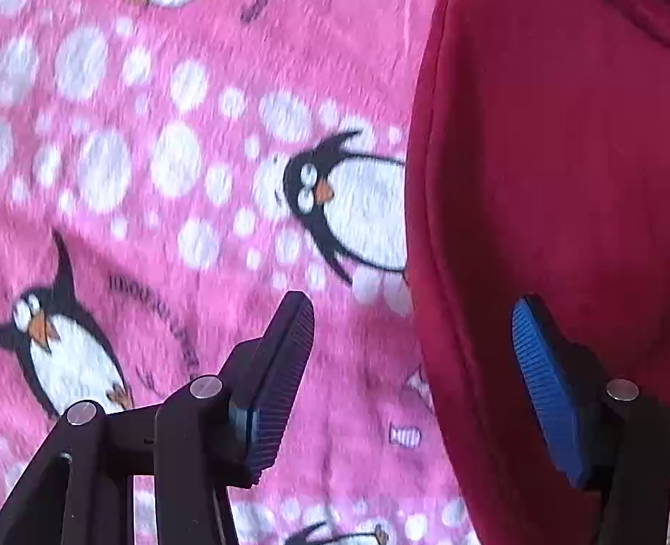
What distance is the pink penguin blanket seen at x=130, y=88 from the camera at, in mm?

121 mm

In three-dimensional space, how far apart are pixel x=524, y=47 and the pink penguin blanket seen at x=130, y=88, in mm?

162 mm

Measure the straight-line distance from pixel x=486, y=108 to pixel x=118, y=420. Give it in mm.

161 mm

